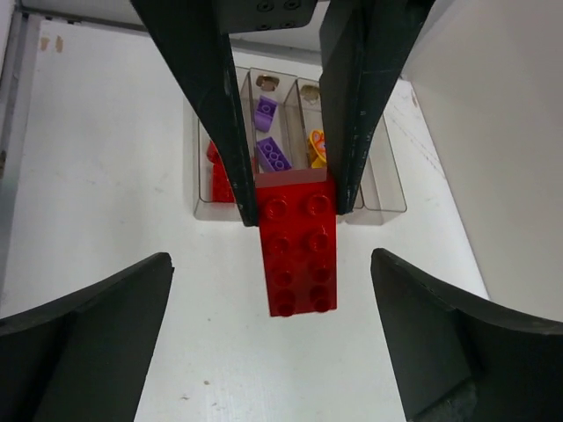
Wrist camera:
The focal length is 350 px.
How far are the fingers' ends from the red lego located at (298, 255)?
1.2 cm.
